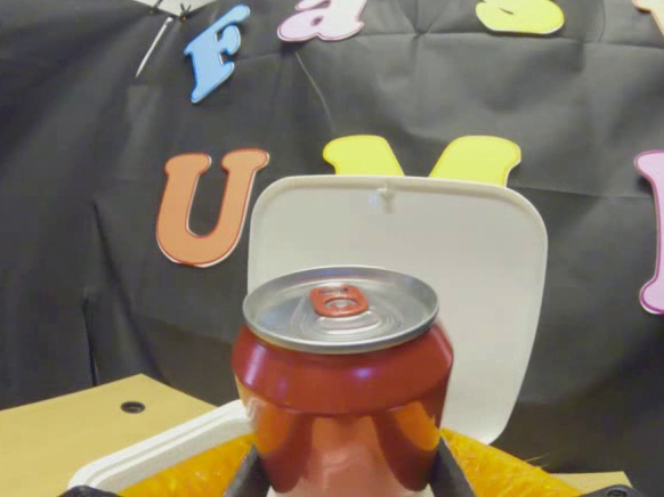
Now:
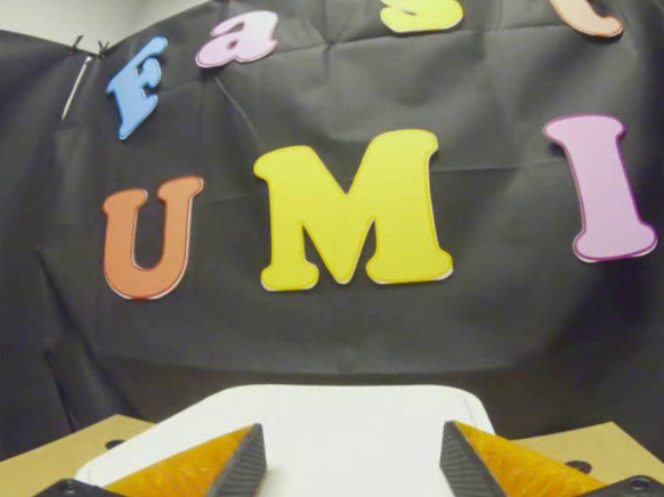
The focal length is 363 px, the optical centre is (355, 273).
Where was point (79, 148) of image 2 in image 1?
[149, 106]
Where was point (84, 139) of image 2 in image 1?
[156, 98]
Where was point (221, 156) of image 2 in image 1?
[292, 134]
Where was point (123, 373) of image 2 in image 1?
[157, 335]
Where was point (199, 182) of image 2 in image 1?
[265, 157]
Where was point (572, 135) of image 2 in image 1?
[662, 171]
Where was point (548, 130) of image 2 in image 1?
[639, 162]
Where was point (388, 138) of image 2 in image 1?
[469, 142]
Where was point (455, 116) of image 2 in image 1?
[543, 130]
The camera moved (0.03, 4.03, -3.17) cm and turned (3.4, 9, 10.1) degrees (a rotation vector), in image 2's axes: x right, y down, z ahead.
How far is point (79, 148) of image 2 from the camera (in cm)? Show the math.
Same point in image 1: (149, 106)
Lens distortion: too large to triangulate
Depth by eye: about 81.7 cm
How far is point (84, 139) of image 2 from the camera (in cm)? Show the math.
Same point in image 1: (156, 98)
Lens distortion: too large to triangulate
Depth by eye: about 82.0 cm
